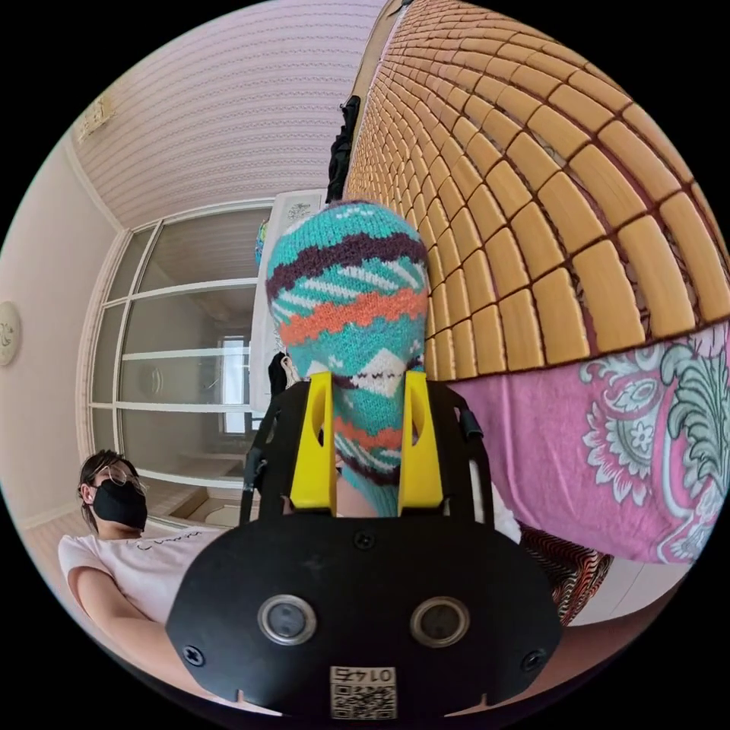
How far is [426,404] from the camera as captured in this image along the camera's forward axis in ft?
0.30

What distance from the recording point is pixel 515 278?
0.274 feet

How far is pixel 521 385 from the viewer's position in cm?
8.6

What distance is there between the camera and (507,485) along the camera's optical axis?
95 mm

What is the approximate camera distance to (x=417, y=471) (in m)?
0.07

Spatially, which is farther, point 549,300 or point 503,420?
point 503,420

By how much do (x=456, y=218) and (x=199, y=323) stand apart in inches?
71.74

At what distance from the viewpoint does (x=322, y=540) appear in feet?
0.14

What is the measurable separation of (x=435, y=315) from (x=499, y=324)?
6.9cm

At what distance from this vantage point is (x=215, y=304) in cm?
135.2

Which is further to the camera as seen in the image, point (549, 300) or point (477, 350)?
point (477, 350)

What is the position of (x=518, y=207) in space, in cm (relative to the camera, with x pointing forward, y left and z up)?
(7.0, -7.5, 8.1)

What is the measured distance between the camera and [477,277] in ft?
0.36

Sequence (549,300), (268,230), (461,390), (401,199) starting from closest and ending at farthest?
(549,300), (461,390), (401,199), (268,230)

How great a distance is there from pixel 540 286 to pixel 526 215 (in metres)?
0.04

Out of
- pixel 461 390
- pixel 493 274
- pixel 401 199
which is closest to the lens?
pixel 493 274

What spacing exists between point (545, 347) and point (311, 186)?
218.9 centimetres

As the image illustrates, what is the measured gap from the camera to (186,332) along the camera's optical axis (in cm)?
128.2

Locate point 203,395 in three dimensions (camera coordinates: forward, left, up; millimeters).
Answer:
(1254, 1165, -168)

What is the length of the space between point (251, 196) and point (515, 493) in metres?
2.40

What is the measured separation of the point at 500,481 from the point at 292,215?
198.1cm

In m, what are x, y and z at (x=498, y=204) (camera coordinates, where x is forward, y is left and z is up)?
(0.082, -0.073, 0.092)
